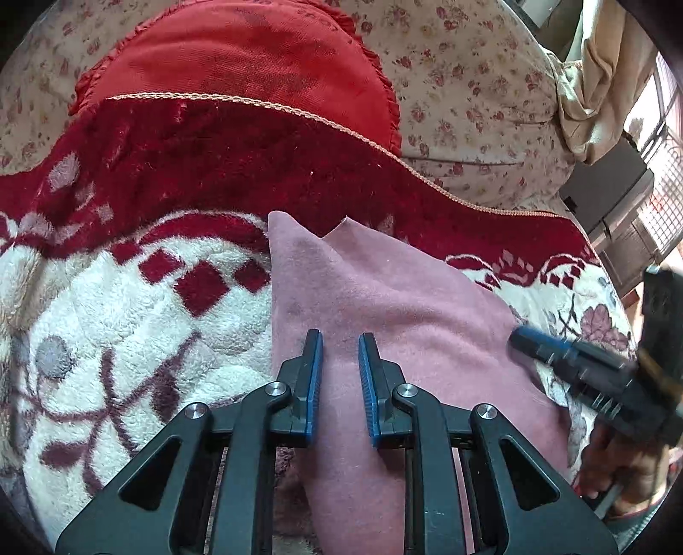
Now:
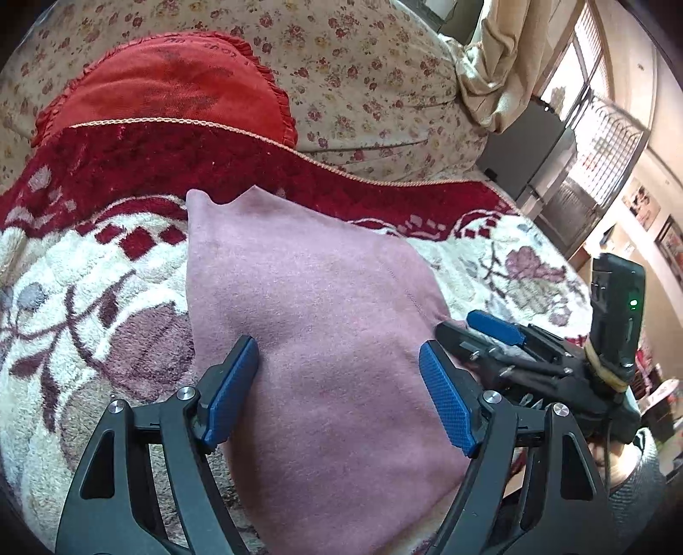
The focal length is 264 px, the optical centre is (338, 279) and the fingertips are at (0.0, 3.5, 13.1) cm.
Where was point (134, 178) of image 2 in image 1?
[197, 182]
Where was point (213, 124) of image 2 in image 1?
[311, 114]
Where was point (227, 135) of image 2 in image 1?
[330, 133]
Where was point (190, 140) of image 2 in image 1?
[278, 134]
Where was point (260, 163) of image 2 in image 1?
[369, 179]
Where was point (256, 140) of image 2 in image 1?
[364, 144]
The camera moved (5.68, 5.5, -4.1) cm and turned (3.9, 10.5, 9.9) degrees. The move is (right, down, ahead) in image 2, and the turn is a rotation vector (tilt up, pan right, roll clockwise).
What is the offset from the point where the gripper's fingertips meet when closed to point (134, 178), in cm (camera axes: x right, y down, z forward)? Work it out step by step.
In image 1: (197, 182)
Lens distortion: too large to triangulate
Depth by eye ≈ 16.8 cm
Right of the camera ≈ -18.1 cm
Down from the camera ≈ -9.0 cm
From the fingertips = (right, down, depth) - fingertips = (-18.1, -9.0, 16.8) - (0.0, 3.5, 13.1) = (-18.1, -12.5, 3.7) cm
Between the fingers? no
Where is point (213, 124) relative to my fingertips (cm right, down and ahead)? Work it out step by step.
In image 1: (311, 114)
Lens distortion: too large to triangulate
Depth by eye ≈ 22.3 cm
Right of the camera ≈ -13.3 cm
Down from the camera ≈ -16.6 cm
From the fingertips = (right, down, depth) - fingertips = (-13.3, -16.6, 22.3) - (0.0, 3.5, 13.1) = (-13.3, -20.1, 9.2) cm
Between the fingers? no
